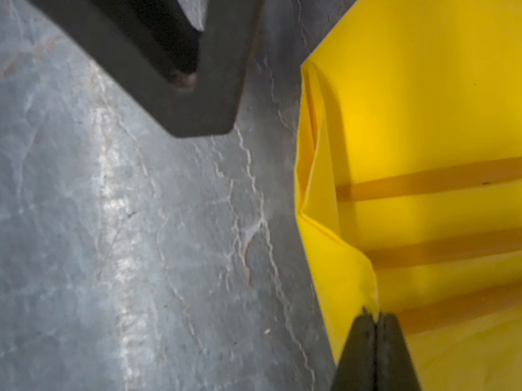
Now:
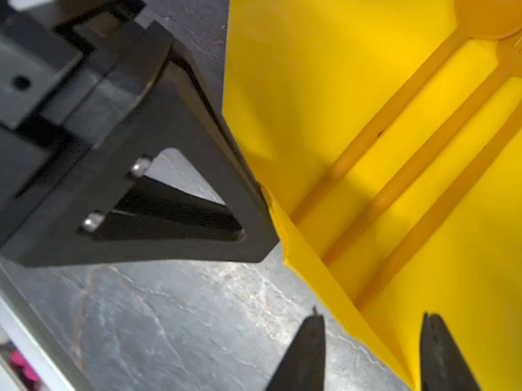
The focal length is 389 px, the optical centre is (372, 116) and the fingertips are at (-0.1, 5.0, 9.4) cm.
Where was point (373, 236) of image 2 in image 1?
[412, 276]
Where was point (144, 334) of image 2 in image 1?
[73, 165]
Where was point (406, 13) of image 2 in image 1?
out of view
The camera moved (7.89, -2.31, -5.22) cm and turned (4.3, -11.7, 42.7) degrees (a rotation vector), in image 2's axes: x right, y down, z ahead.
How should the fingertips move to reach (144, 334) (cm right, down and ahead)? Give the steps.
Match in image 1: (73, 165)
Lens distortion: small
With the camera's turn undone = (73, 165) rotated by (-4.3, 11.7, -42.7) degrees = (280, 336)
Disparity in x = 280 - 144 = 136 px
Pixels from centre = 280 - 372 = -92 px
Depth = (focal length * move right - pixels from centre * move ahead) / disparity = (389 * 7.89 - (-92) * (-5.22)) / 136 = (3069.21 - 480.24) / 136 = 2588.97 / 136 = 19.0 cm
Right of the camera ≈ -11.2 cm
Down from the camera ≈ 10.0 cm
From the fingertips = (right, down, depth) - fingertips = (-11.2, 10.0, 19.0) - (-0.1, 5.0, 9.4) = (-11.1, 5.0, 9.6) cm
If I closed now, would that point be between the fingertips? no
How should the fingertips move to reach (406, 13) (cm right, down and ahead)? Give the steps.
Match in image 1: out of view, so can't triangulate
Depth ≈ 21.4 cm
Right of the camera ≈ 1.9 cm
Down from the camera ≈ -5.3 cm
From the fingertips = (right, down, depth) - fingertips = (1.9, -5.3, 21.4) - (-0.1, 5.0, 9.4) = (2.0, -10.3, 12.0) cm
If I closed now, would that point be between the fingertips? no
